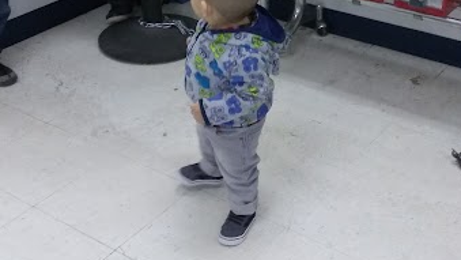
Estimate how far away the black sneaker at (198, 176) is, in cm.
228.5
